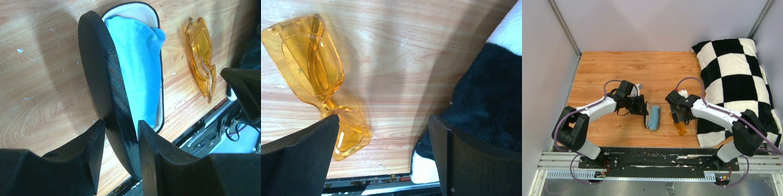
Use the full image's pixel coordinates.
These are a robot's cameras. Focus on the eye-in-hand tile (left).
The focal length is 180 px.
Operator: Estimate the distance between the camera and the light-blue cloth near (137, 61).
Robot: 18.7 cm.
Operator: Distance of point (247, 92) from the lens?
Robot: 22.4 cm.
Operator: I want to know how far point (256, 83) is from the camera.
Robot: 20.6 cm.
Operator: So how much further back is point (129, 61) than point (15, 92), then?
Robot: 4.7 cm.
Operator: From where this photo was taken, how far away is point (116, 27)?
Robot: 16.7 cm.
